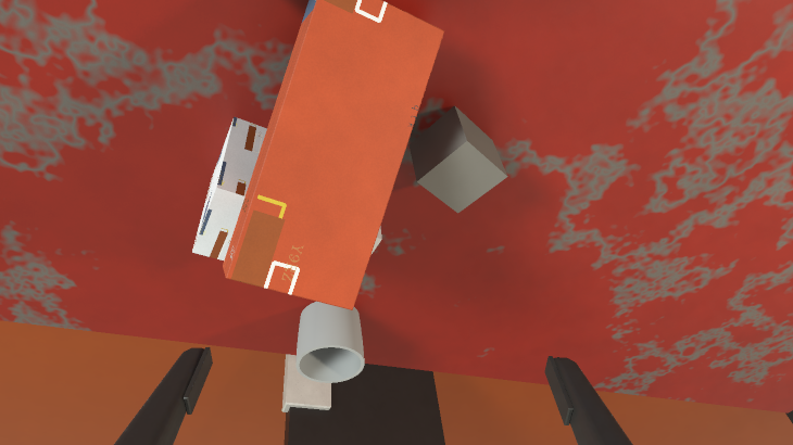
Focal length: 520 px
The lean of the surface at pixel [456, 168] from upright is 90°.
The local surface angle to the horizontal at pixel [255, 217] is 38°.
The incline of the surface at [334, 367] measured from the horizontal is 89°.
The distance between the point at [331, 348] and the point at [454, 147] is 231 mm.
